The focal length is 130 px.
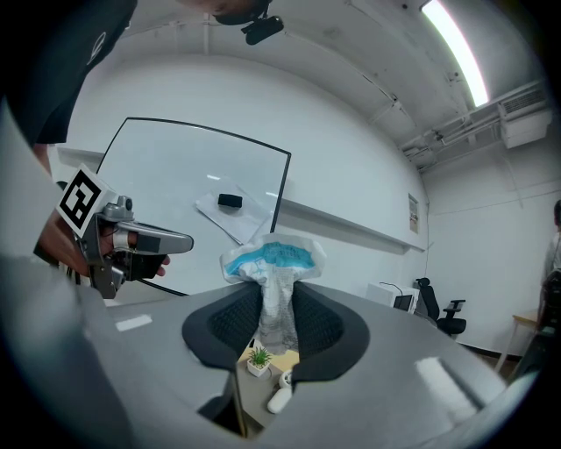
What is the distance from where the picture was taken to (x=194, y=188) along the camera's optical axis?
1.909 feet

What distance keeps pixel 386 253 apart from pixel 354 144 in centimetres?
149.7

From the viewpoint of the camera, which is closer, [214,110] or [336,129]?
[214,110]

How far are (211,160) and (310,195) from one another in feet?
2.426

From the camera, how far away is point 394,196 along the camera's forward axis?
1545 mm

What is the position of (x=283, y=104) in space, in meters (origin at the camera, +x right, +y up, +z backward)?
(0.028, 1.154, -1.051)

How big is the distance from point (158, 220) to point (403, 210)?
2.749 m

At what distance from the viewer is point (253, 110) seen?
933 millimetres

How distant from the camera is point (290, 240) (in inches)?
3.98

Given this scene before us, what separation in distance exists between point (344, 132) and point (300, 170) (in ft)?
3.003

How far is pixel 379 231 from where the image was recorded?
132.1cm

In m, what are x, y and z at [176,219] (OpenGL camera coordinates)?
(-0.505, 0.011, -0.544)

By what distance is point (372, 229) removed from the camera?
1.273 meters

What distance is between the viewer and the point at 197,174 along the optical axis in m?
0.592

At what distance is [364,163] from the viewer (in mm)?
1357

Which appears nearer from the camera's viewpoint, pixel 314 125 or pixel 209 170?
pixel 209 170

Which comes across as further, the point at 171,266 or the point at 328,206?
the point at 328,206

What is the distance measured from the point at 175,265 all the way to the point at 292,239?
696 mm

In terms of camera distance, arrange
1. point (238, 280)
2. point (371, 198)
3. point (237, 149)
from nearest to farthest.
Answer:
point (238, 280), point (237, 149), point (371, 198)

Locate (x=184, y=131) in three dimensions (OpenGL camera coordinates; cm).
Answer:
(-55.5, 51.9, -57.4)

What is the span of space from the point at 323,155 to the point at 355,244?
0.983m

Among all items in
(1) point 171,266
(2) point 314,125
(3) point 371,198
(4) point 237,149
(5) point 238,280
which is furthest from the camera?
(3) point 371,198

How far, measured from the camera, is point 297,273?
0.299 feet
